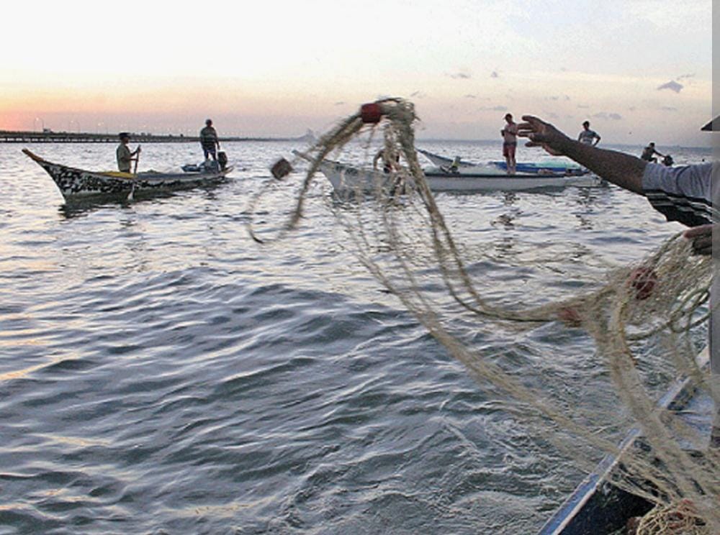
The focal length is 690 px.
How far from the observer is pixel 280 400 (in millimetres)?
5496

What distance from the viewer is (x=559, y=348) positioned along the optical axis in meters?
6.48

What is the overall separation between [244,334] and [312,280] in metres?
2.46

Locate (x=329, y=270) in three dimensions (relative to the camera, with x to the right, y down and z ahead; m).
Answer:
(-0.44, 0.05, 10.02)

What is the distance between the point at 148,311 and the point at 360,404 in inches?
140

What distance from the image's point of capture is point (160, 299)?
27.7 feet

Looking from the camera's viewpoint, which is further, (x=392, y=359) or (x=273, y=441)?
(x=392, y=359)

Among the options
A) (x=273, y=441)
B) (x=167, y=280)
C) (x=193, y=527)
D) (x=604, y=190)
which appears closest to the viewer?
(x=193, y=527)

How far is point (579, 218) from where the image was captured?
16.8m

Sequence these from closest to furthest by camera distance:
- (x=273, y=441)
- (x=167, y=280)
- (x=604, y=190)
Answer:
(x=273, y=441), (x=167, y=280), (x=604, y=190)

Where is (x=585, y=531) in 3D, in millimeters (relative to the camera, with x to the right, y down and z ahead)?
(908, 1062, 2779)

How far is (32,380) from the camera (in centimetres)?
583

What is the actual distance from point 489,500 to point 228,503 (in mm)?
1541

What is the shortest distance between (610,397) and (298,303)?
12.9 feet

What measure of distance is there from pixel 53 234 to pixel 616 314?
13.2 meters

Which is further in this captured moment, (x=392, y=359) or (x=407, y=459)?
(x=392, y=359)

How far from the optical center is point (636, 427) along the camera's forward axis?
9.96ft

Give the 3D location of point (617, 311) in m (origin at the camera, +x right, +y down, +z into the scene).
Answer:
(0.93, 0.16, 2.51)

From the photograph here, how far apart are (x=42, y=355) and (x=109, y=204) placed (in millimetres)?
13320

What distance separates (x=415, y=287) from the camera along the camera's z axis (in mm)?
2883

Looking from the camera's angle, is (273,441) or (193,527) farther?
(273,441)

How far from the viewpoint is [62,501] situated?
4.11 m

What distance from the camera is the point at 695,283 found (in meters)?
2.73
